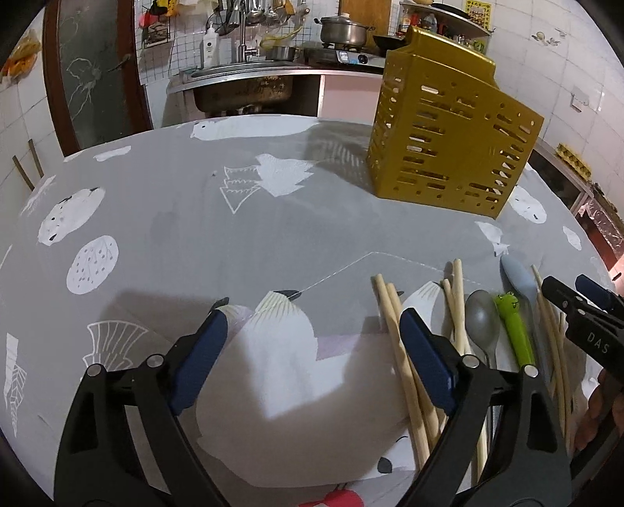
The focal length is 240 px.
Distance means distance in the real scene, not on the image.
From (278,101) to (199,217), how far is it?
966mm

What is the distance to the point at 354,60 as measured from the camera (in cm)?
85.7

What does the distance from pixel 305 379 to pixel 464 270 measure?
139 mm

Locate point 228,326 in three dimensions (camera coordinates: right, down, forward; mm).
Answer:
(-46, 43, 122)

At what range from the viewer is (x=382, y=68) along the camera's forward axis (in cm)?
93.9

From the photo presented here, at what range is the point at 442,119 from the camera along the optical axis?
0.480 ft

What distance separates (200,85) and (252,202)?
768 millimetres

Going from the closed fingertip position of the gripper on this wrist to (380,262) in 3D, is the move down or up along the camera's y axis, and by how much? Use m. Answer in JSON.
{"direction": "up", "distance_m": 0.025}

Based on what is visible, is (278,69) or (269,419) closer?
(269,419)

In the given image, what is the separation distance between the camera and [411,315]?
0.323 feet

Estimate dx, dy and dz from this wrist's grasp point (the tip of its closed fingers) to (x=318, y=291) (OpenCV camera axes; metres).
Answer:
(0.004, -0.009, 0.011)

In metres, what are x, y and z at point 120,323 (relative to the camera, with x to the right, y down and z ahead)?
(-0.120, 0.047, 0.110)

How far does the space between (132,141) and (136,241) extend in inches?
9.84

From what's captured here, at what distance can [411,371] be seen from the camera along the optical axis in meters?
0.108

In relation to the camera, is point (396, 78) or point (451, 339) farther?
point (396, 78)

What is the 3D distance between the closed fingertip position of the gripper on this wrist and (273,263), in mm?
41

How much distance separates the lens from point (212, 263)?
5.80 inches

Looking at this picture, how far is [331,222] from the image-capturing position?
0.590ft

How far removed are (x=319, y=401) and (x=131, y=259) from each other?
0.515ft

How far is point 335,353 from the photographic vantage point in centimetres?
11.7

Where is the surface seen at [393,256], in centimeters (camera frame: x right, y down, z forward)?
(5.7, 0.6, 16.2)

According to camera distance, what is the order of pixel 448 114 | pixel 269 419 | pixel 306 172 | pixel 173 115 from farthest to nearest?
1. pixel 173 115
2. pixel 306 172
3. pixel 448 114
4. pixel 269 419

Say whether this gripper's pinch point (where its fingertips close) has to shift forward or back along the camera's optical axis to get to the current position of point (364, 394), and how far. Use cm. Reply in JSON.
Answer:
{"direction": "back", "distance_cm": 2.8}

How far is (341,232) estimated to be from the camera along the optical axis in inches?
6.84

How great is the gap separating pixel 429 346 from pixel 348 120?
0.328 m

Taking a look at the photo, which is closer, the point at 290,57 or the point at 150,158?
the point at 150,158

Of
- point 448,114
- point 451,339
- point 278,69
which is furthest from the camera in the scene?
point 278,69
